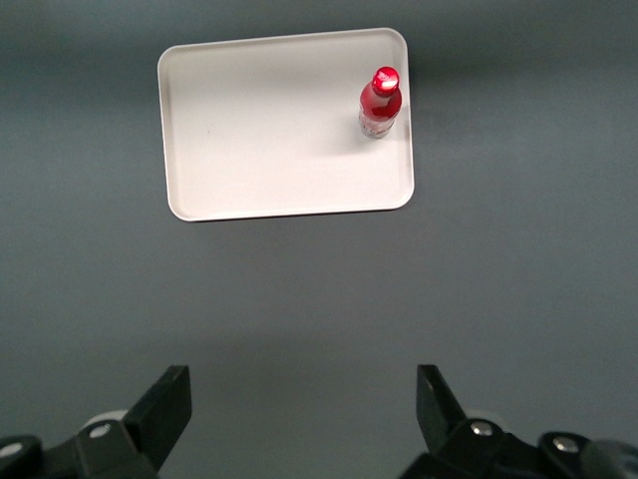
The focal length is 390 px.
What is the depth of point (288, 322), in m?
0.597
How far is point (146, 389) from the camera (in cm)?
61.6
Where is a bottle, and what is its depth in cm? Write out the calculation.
Position in the image: (380, 100)
Endpoints: (360, 101), (400, 103)
Apparent size = √((400 - 360)² + (103 - 101)²) = 40 px
True size ≈ 4.7 cm
Depth = focal length · true size / apparent size = 390 · 4.7 / 40 = 45.8 cm
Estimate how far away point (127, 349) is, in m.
0.613
